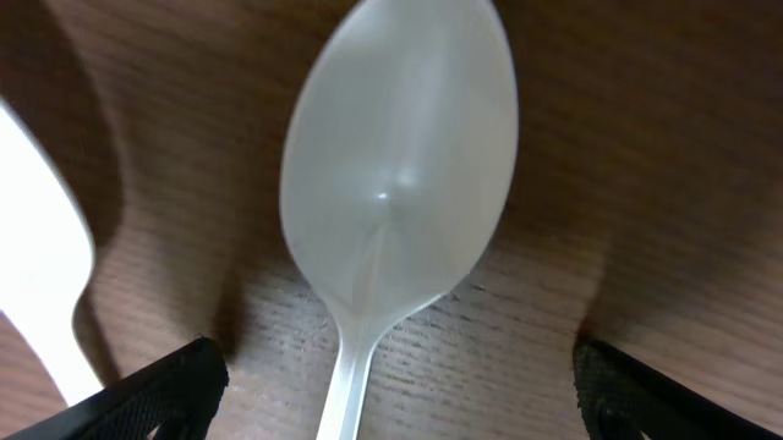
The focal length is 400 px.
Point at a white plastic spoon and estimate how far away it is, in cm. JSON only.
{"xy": [400, 144], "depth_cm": 7.1}
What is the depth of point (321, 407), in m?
0.105
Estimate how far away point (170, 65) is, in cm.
6.8
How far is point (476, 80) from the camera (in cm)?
6.6
